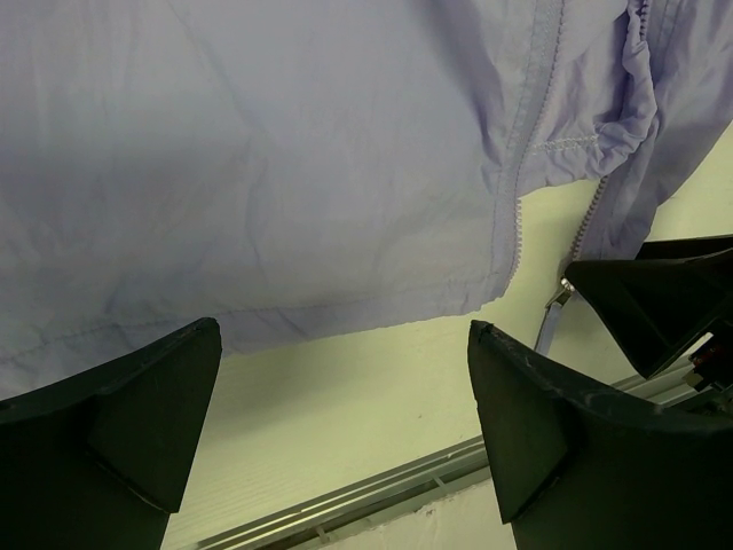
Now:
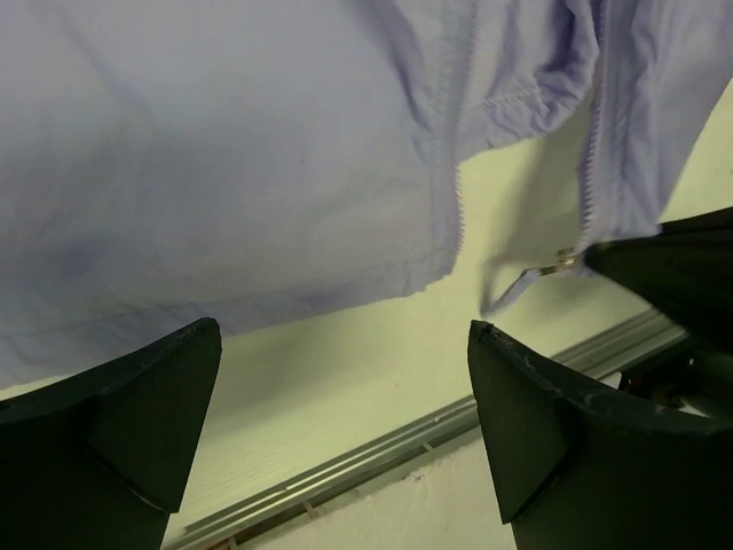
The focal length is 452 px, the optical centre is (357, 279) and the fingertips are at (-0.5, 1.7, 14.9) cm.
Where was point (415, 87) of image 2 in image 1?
[491, 126]
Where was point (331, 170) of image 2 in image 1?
[408, 195]
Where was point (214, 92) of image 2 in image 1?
[316, 120]
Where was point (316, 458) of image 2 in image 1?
[333, 483]
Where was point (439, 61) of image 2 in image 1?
[516, 104]
